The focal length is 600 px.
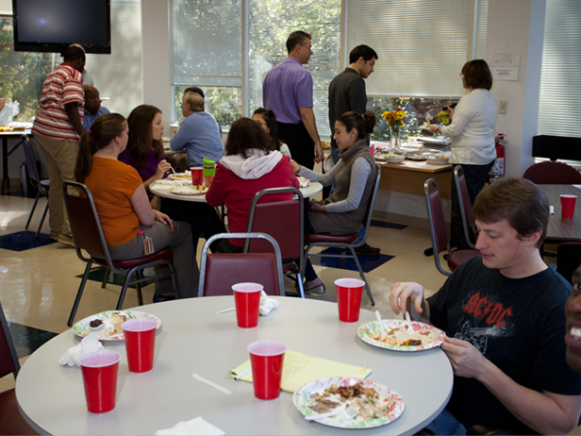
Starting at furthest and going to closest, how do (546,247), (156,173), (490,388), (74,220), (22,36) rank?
(22,36) → (546,247) → (156,173) → (74,220) → (490,388)

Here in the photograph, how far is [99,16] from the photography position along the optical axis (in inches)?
264

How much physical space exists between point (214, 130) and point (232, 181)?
1.50 meters

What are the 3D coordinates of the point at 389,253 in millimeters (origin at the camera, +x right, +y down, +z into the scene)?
(823, 295, 4962)

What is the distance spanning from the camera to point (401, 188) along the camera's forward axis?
5.55 metres

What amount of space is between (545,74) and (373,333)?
456cm

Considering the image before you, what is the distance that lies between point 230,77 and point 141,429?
22.0 ft

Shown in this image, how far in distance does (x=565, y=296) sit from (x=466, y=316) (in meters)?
0.27

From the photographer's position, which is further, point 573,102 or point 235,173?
point 573,102

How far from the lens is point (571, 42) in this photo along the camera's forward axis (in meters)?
5.18

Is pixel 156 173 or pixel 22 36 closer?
pixel 156 173

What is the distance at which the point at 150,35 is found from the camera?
7.62 metres

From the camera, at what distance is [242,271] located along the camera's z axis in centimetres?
215

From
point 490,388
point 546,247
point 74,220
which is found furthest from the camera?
point 546,247

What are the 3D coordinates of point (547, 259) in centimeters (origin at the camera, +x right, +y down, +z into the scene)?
(200, 33, 459)

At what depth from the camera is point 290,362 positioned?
1.43m

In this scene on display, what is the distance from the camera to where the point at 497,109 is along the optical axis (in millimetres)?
5311

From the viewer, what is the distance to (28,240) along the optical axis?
210 inches

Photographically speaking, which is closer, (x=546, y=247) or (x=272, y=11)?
(x=546, y=247)

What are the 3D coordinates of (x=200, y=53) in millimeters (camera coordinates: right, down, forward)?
(-1145, -2095, 7636)

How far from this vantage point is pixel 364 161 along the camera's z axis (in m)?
3.74

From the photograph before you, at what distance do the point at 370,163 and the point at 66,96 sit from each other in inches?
105

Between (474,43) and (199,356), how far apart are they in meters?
4.92
